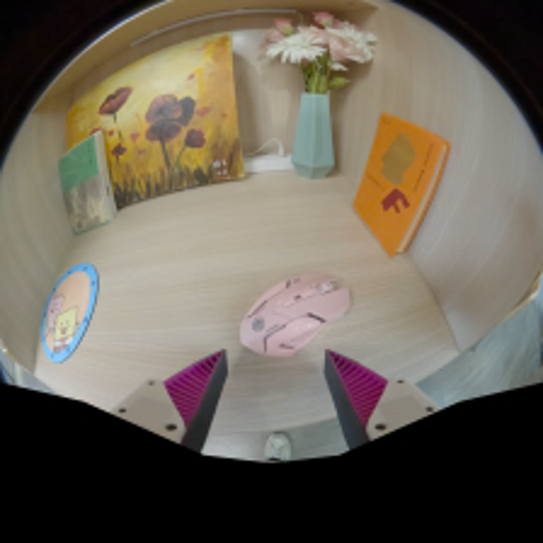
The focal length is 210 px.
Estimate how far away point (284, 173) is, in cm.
46.2
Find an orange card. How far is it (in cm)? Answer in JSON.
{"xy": [398, 180], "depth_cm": 22.8}
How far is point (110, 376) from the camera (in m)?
0.172
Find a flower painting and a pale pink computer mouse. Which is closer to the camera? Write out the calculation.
Flower painting: at (161, 117), depth ≈ 30.9 cm
Pale pink computer mouse: at (296, 311), depth ≈ 18.9 cm
Compare the depths: 18.9 < 30.9
Closer to the camera: pale pink computer mouse
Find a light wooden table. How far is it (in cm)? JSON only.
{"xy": [195, 267], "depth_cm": 28.0}
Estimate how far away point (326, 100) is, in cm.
29.7
